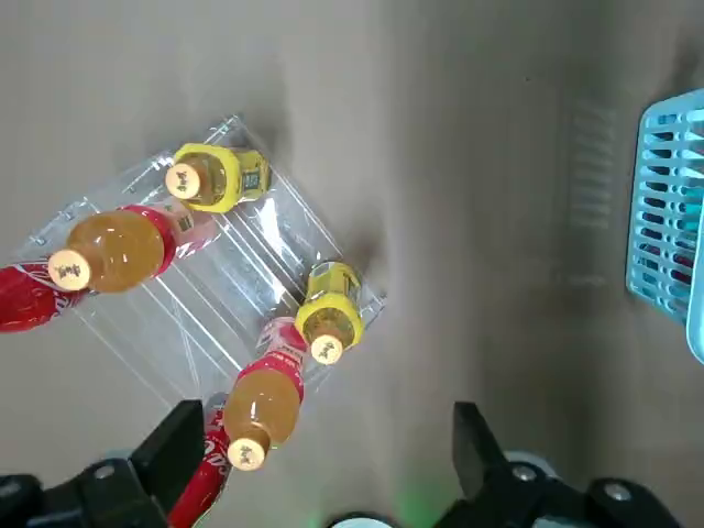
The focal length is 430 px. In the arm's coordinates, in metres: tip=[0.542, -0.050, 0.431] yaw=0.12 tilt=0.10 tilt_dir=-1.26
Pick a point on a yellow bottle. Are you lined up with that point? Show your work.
Yellow bottle: at (327, 320)
Where the gripper would land: (346, 236)
Offset right in the image ≈ -0.018 m
Offset up in the image ≈ -0.054 m
Image right, in the arm's axes = (cos(yaw), sin(yaw)) = (cos(0.12), sin(0.12)) = (0.993, 0.120)
Image up, in the arm's axes = (-sin(yaw), cos(yaw)) = (-0.120, 0.993)
Move = offset right * image right + offset up * image up = -0.018 * (0.993, 0.120) + (-0.054) * (-0.120, 0.993) = (-0.011, -0.056) m
Goal = tip + move = (0.542, -0.050) + (-0.011, -0.056) = (0.531, -0.106) m
Distance to move = sqrt((-0.011)^2 + (-0.056)^2) = 0.057 m
Lined up (within 0.02 m)? 0.057 >= 0.02, so no
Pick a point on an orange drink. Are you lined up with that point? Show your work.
Orange drink: at (265, 403)
Where the gripper would land: (346, 236)
Offset right in the image ≈ -0.067 m
Offset up in the image ≈ -0.106 m
Image right, in the arm's axes = (cos(yaw), sin(yaw)) = (cos(0.12), sin(0.12)) = (0.993, 0.120)
Image up, in the arm's axes = (-sin(yaw), cos(yaw)) = (-0.120, 0.993)
Move = offset right * image right + offset up * image up = -0.067 * (0.993, 0.120) + (-0.106) * (-0.120, 0.993) = (-0.054, -0.113) m
Goal = tip + move = (0.542, -0.050) + (-0.054, -0.113) = (0.488, -0.163) m
Distance to move = sqrt((-0.054)^2 + (-0.113)^2) = 0.125 m
Lined up (within 0.02 m)? 0.125 >= 0.02, so no
